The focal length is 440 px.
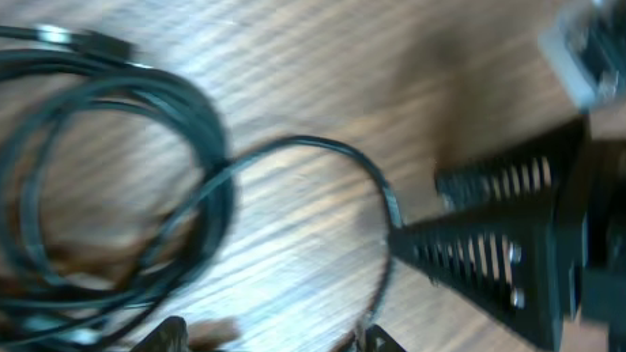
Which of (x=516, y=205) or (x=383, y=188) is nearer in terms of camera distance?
(x=516, y=205)

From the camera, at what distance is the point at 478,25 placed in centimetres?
25.7

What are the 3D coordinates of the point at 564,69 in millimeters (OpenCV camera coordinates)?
(86, -36, 159)

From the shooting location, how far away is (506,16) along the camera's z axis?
263mm

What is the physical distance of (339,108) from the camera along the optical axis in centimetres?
23.1

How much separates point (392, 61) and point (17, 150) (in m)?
0.18

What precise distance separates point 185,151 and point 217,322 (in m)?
0.09

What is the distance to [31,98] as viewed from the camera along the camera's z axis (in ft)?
0.57

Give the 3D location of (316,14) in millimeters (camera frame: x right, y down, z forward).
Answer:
(1, -78, 217)

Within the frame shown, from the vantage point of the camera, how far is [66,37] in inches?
6.82

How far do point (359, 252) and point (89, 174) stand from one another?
14.8 centimetres

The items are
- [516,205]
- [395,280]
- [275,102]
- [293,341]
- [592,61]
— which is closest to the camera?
[592,61]

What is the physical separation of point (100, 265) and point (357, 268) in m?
0.14

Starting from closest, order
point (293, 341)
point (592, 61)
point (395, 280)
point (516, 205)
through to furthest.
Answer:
point (592, 61), point (516, 205), point (293, 341), point (395, 280)

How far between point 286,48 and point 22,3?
0.369ft

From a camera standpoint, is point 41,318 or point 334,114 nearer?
point 41,318

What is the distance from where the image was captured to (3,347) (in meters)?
0.18

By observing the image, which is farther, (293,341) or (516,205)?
(293,341)

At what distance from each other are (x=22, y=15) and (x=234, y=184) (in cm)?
11.2

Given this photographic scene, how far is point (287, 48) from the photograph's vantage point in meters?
0.21

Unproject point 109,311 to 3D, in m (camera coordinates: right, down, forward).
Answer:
(-0.093, 0.062, 0.193)

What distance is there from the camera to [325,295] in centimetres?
25.0

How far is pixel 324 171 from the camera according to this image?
0.771 feet
